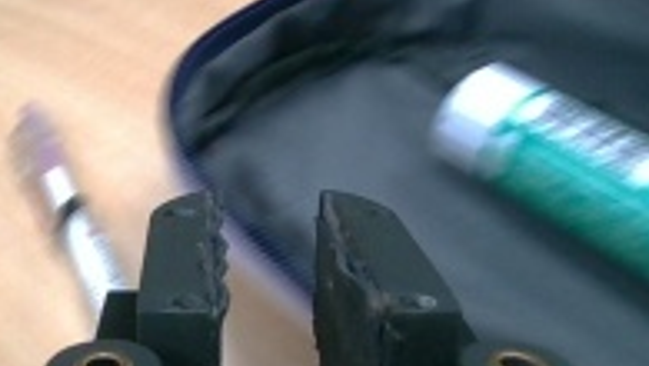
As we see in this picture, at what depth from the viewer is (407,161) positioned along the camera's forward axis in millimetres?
196

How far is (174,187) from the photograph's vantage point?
0.211 metres

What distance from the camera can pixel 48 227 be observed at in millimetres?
202

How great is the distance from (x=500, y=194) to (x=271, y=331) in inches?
2.60

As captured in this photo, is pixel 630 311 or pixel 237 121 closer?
pixel 630 311

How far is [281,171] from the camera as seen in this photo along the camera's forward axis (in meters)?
0.183

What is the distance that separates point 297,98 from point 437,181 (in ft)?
0.151

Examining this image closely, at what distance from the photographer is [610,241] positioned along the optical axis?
16.4 cm

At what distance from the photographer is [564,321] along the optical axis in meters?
0.163

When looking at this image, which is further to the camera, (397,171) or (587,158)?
(397,171)

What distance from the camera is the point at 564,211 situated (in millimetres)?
169

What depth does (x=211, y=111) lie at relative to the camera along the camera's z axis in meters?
0.183

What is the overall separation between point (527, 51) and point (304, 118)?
0.066 metres

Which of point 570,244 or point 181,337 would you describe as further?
point 570,244

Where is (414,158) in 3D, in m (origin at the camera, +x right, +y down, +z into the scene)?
(0.023, -0.006, 0.198)

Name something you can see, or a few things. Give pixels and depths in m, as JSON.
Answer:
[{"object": "pen", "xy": [71, 211], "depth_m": 0.198}]

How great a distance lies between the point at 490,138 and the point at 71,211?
0.113m

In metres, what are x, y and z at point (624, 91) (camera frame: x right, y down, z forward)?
(0.076, -0.023, 0.201)
